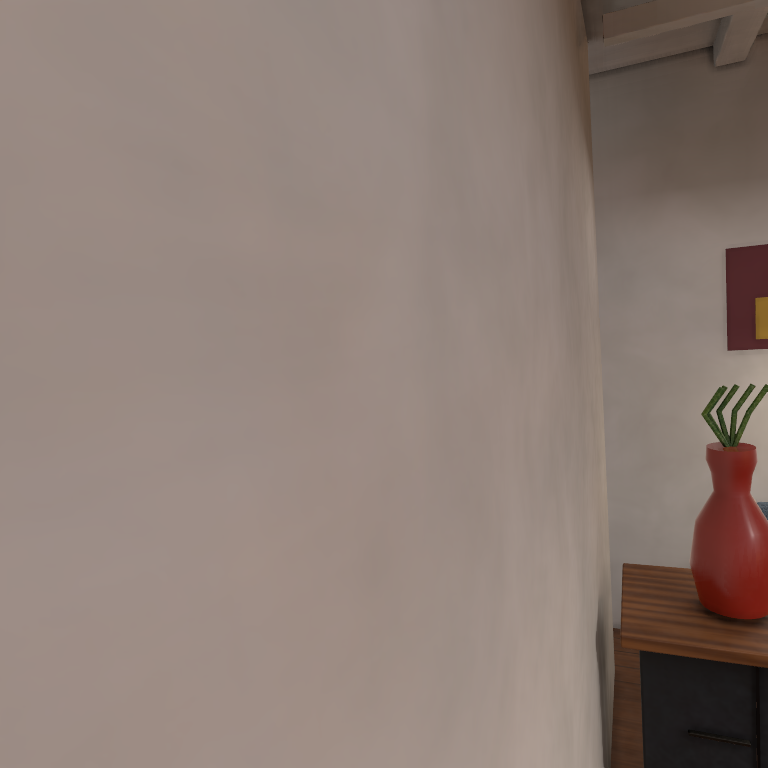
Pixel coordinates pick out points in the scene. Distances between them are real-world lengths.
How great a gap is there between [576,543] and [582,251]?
965 mm

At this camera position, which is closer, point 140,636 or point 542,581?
point 140,636

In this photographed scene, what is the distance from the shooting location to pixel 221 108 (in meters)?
0.215

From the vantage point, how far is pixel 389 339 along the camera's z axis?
0.357 metres

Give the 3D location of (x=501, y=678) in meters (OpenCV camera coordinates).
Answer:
(0.124, 0.310, 0.604)

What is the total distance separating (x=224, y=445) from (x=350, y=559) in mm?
119

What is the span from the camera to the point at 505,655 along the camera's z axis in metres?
0.625

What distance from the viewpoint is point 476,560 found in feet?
1.732

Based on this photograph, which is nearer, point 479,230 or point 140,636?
point 140,636

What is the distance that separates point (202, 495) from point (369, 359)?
0.150 meters

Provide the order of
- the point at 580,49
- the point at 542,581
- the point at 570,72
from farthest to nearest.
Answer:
the point at 580,49 > the point at 570,72 > the point at 542,581

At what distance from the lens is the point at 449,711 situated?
44.0 cm

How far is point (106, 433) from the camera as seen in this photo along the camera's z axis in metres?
0.164

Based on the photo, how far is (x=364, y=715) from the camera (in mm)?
307

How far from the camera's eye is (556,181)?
123.7 centimetres

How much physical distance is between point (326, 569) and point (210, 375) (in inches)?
4.77

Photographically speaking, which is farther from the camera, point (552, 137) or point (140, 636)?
point (552, 137)

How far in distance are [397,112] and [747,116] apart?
3064 millimetres

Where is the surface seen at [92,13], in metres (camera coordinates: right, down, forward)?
(-0.084, -0.106, 0.164)

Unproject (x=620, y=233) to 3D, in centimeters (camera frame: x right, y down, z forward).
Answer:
(122.7, -78.1, 297.3)

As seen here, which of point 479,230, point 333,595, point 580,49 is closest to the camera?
point 333,595

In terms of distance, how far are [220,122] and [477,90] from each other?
1.512 ft

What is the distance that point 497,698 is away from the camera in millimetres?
584
